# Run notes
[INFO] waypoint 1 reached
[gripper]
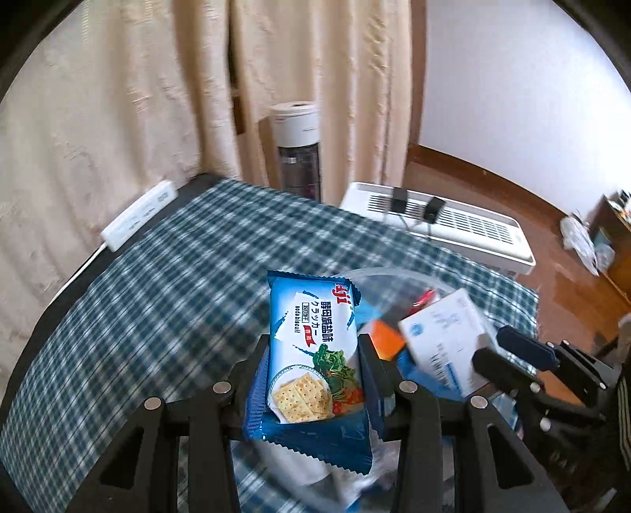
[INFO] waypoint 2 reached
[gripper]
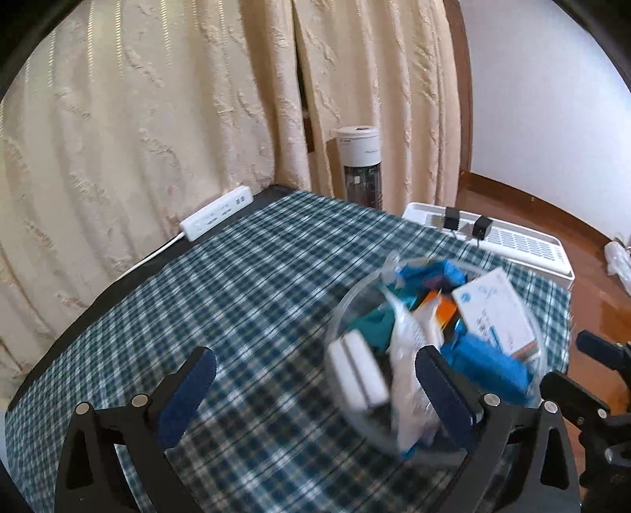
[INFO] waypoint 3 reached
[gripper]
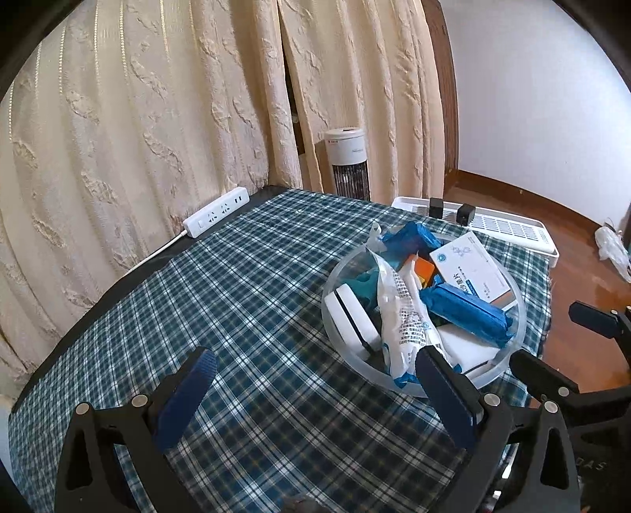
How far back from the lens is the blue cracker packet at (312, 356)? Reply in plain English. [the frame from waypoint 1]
Depth: 107 millimeters.
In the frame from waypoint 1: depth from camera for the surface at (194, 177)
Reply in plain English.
It's about 489 millimeters away.
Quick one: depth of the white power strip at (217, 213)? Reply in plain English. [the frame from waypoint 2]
Maybe 502 millimeters.
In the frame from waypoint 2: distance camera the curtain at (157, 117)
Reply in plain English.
321 millimeters, roughly.
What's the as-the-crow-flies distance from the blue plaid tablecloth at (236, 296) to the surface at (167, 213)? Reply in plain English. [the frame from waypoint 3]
Just about 325 millimeters.
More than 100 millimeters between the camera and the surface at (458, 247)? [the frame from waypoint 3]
Yes.
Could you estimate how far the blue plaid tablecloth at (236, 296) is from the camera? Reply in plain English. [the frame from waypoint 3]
Close to 334 millimeters.
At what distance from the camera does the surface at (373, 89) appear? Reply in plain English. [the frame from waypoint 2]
525 millimeters or so.
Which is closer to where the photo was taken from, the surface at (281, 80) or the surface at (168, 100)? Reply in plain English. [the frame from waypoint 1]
The closer one is the surface at (168, 100).
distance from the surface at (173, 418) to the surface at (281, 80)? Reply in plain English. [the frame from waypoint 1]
Estimated: 694 millimeters.
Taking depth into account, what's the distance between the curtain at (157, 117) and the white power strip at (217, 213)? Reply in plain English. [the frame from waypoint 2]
Close to 261 millimeters.
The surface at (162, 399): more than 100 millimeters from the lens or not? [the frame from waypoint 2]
No.
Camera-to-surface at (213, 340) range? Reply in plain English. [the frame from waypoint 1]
232 millimeters from the camera.
